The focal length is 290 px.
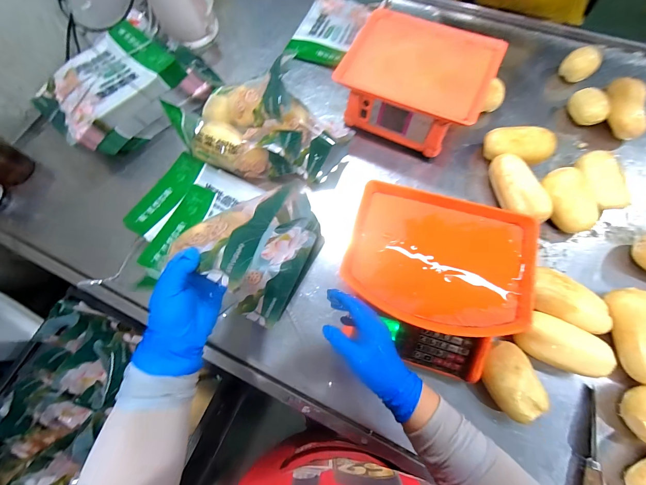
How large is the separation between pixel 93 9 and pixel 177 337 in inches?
37.91

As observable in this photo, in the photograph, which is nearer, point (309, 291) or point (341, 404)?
point (341, 404)

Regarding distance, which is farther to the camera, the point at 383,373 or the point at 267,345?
the point at 267,345

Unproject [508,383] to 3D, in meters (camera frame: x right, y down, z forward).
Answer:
(0.290, 0.220, 0.457)

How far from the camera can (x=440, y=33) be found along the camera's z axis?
65.0 cm

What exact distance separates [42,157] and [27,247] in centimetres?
26.4

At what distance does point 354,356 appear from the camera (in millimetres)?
363

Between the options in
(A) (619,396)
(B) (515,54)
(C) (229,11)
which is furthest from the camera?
(C) (229,11)

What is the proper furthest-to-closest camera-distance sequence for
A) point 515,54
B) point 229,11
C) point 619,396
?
point 229,11, point 515,54, point 619,396

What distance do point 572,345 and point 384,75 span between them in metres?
0.618

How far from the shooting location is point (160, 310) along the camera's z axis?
31.7cm

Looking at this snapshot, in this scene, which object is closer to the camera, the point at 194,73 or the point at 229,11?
the point at 194,73

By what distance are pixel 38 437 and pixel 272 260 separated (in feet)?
1.801

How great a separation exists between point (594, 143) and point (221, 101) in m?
0.879

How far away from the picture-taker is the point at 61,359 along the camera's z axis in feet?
1.780

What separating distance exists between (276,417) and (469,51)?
1382 mm

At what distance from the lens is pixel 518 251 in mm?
469

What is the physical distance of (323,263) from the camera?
0.598m

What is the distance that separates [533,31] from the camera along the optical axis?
0.810 meters

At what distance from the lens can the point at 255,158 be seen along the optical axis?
24.74 inches

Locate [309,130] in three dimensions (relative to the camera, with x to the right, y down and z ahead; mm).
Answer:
(-28, -241, 628)

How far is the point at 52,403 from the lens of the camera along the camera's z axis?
545 millimetres

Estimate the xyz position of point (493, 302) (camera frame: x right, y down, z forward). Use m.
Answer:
(0.261, 0.092, 0.447)
